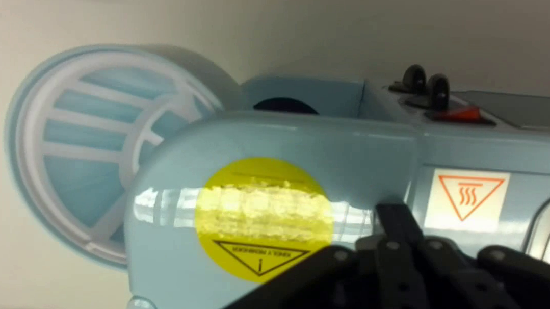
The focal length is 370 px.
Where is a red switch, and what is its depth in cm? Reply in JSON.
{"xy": [468, 115], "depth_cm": 17.8}
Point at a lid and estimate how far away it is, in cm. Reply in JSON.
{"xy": [279, 136], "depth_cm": 15.9}
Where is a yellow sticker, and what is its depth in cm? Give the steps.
Position in the image: (263, 215)
Edges: (204, 249), (316, 182)
Size in the image = √((316 - 204)² + (249 - 182)²) = 131 px
Real size ≈ 6.4 cm
Distance = focal length · real size / size in the image = 370 · 6.4 / 131 = 18.1 cm
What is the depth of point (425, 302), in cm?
9.2
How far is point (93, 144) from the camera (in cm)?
20.2
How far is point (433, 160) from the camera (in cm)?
17.0
